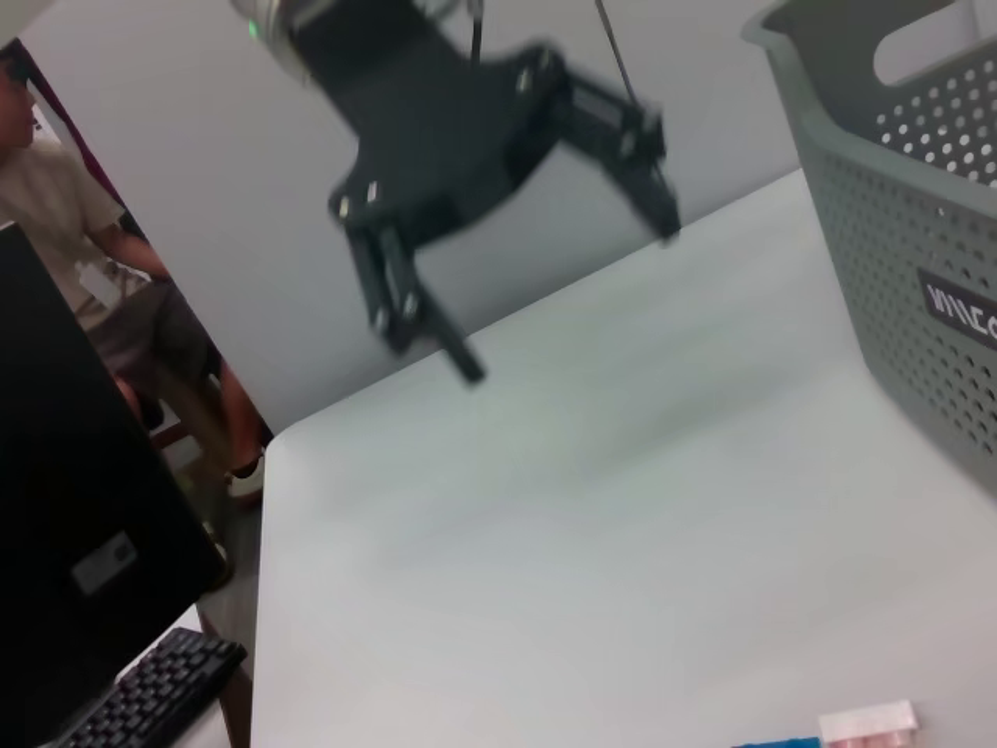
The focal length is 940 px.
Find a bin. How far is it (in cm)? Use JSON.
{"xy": [919, 234], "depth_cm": 34.2}
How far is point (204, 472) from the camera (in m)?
2.52
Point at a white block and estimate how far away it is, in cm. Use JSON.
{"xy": [865, 722], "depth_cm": 32.4}
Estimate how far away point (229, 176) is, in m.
0.73
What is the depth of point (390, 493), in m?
0.61
